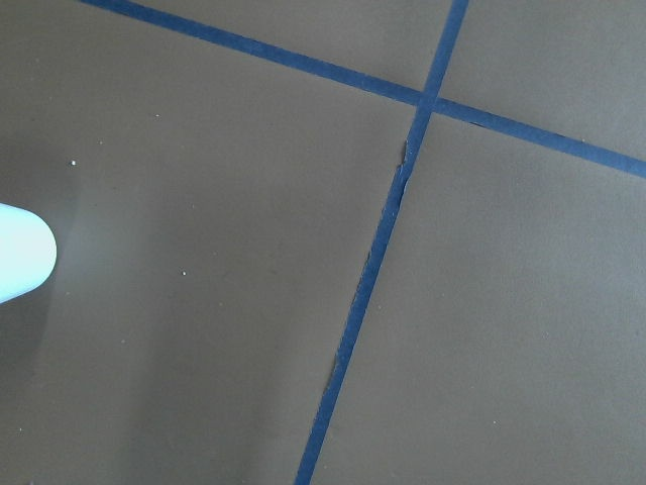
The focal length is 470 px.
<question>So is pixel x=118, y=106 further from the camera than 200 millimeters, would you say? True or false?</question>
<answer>True</answer>
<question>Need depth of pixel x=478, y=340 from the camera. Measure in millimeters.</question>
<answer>Somewhere near 310 millimeters.</answer>
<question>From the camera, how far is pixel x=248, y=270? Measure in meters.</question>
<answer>Pixel x=248, y=270 sits about 0.313 meters away.</answer>
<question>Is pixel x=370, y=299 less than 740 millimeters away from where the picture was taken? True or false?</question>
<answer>True</answer>
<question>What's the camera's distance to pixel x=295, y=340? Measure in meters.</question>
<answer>0.314 meters from the camera.</answer>
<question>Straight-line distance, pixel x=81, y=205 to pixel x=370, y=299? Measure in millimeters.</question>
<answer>I'd say 206 millimeters.</answer>
